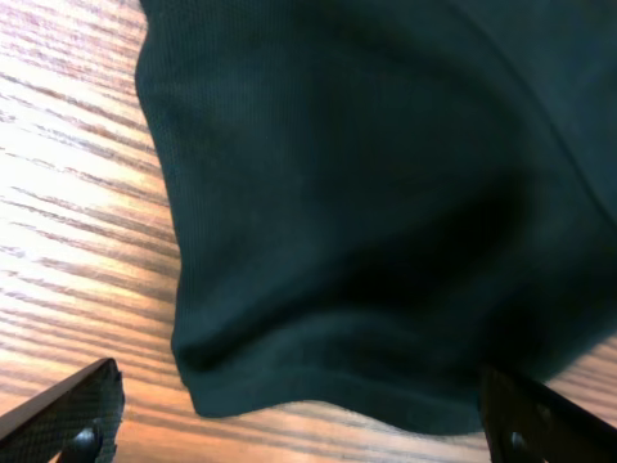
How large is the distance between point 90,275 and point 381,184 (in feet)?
0.30

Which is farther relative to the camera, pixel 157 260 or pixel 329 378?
pixel 329 378

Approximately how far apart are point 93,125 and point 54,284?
52 millimetres

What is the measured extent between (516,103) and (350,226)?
6.0 cm

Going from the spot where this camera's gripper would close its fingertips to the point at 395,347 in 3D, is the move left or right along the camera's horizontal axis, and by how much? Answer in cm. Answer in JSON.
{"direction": "right", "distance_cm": 3.4}

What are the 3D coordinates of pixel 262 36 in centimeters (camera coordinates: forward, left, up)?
(9.8, 1.1, 4.6)

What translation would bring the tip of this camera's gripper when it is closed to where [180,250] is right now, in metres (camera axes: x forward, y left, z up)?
(0.028, 0.036, 0.028)

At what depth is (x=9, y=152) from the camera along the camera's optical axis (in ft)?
0.34

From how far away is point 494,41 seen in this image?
10.9 cm

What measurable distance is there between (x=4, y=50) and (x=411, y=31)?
9.5 cm

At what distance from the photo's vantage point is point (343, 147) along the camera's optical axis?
0.385ft

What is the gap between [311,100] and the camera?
0.11 metres

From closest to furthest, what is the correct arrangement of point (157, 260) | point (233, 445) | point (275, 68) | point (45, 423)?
point (45, 423) < point (275, 68) < point (157, 260) < point (233, 445)

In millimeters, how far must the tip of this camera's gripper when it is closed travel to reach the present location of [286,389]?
66

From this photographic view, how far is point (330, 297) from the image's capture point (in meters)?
0.14

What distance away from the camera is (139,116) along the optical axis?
104mm

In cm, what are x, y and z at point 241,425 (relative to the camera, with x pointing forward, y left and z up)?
(17.1, 2.8, -8.0)

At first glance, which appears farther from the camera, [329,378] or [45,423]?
[329,378]

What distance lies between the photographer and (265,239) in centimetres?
12.5

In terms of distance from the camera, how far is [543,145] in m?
0.13

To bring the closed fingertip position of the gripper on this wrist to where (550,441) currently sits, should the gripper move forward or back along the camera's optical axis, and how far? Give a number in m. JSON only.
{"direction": "back", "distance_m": 0.026}

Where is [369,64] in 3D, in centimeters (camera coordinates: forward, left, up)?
(10.8, -1.6, 4.3)

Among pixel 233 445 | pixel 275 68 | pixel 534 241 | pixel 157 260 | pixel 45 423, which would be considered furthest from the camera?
pixel 233 445

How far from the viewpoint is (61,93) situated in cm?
9.8

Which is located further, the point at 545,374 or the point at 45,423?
the point at 545,374

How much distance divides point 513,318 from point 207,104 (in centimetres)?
13.6
